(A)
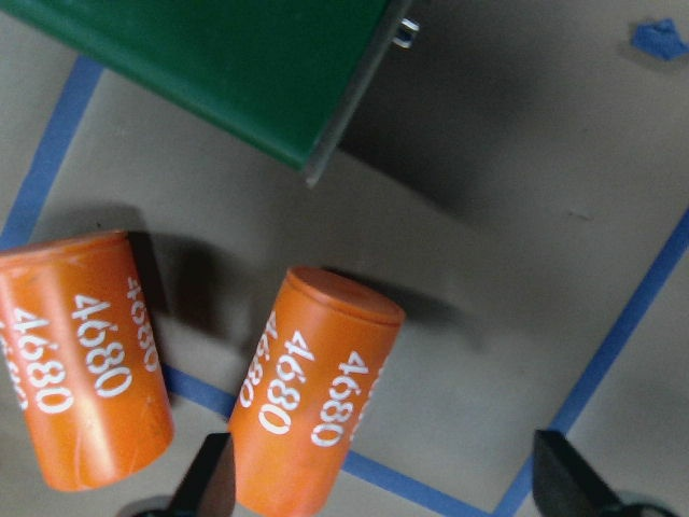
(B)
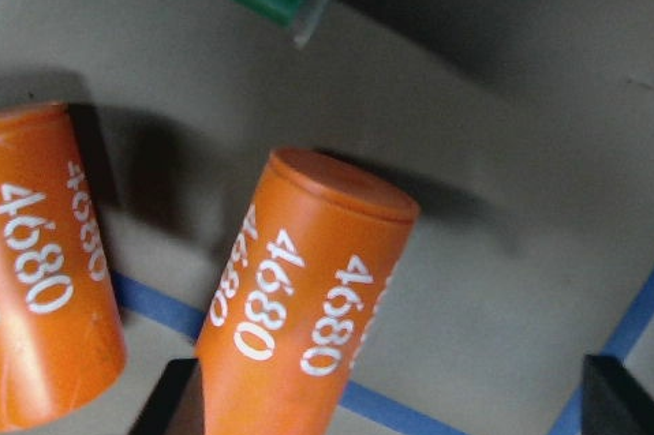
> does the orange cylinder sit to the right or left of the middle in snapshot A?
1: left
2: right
1: left
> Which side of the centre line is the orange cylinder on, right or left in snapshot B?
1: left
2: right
1: left
